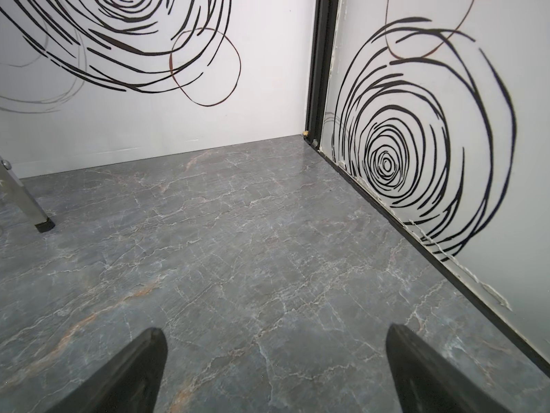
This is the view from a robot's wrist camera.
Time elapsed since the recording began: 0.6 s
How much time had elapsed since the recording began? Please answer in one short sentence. The elapsed time since the recording began was 0.6 s.
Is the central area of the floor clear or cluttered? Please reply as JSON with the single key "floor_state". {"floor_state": "clear"}
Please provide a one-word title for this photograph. Corner
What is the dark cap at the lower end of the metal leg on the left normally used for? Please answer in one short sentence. It is normally used to protect the floor and to keep the leg from slipping.
What's the spatial distance between the spot at (243, 151) and the rack leg seen at (20, 200), in m? Format: JSON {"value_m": 0.300}
